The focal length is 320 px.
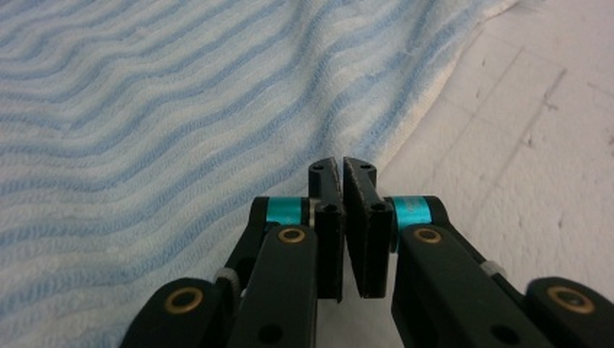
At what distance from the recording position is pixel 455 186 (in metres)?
0.115

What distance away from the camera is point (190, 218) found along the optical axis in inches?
4.39

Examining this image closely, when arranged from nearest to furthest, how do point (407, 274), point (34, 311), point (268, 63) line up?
1. point (407, 274)
2. point (34, 311)
3. point (268, 63)

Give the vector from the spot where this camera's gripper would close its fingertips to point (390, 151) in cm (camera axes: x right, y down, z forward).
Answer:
(2.4, -1.5, 1.0)

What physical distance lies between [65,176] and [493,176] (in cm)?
16.3

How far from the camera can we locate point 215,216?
0.366 feet

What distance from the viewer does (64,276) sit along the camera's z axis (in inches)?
4.12

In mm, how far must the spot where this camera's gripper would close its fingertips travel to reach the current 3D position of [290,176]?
17

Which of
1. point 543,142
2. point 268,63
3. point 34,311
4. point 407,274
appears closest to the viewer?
point 407,274

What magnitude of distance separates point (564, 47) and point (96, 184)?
0.209 meters

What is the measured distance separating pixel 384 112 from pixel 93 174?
4.65 inches

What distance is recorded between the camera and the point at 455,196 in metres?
0.113

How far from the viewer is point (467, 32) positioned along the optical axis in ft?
0.492

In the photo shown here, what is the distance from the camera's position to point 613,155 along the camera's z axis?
0.388 feet

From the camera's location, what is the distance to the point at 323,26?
0.154 meters

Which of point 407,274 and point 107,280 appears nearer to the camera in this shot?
point 407,274

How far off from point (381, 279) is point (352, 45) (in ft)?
0.364

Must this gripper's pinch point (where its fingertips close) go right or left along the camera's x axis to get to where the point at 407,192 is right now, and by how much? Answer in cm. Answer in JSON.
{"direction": "right", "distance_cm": 2.8}

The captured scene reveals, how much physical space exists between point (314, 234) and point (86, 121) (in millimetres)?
120

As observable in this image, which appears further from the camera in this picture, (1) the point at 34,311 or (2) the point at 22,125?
(2) the point at 22,125

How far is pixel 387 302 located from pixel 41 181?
5.28 inches

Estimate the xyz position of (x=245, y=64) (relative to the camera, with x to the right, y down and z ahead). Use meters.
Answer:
(-0.028, -0.050, 0.145)

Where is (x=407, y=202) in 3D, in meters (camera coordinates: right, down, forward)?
(0.025, 0.007, 0.079)

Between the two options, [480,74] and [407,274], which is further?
[480,74]

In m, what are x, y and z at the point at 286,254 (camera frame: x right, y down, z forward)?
(-0.004, 0.016, 0.062)

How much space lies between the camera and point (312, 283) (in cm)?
5.5

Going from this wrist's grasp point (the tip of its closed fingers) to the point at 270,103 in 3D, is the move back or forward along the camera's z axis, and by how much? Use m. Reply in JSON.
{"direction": "forward", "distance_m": 0.021}
